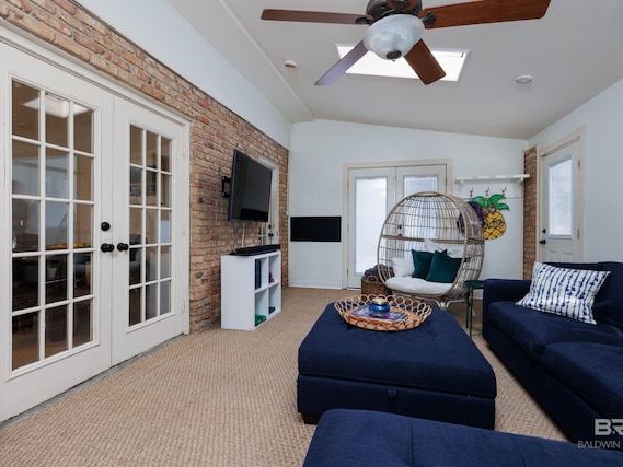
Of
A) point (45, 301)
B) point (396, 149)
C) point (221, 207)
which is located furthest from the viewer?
point (396, 149)

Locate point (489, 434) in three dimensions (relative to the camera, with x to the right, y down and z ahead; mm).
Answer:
(547, 618, 968)

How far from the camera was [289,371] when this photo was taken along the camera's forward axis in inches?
89.3

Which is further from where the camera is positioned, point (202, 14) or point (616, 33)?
point (202, 14)

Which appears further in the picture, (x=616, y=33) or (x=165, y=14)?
(x=165, y=14)

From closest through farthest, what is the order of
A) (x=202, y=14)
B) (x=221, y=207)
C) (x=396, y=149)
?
(x=202, y=14) < (x=221, y=207) < (x=396, y=149)

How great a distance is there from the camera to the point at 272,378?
216 cm

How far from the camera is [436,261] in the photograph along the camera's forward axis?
12.6 ft

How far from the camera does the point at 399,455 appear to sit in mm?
872

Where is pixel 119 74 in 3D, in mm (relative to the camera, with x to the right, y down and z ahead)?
(-1340, -1111, 2259)

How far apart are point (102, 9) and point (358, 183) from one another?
155 inches

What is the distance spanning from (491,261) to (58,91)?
5.22 metres

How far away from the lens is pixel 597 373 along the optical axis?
1.34 metres

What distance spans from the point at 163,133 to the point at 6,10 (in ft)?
3.97

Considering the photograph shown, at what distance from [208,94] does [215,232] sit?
4.57 feet

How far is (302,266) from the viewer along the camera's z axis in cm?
556

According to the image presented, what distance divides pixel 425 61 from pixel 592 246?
8.29ft

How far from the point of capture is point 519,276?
4.67m

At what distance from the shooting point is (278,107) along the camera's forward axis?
491cm

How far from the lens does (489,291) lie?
8.83ft

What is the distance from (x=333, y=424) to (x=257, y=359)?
1.59 m

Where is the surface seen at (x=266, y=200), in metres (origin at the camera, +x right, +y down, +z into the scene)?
(-0.57, -0.41, 4.04)

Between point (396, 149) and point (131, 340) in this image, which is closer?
point (131, 340)
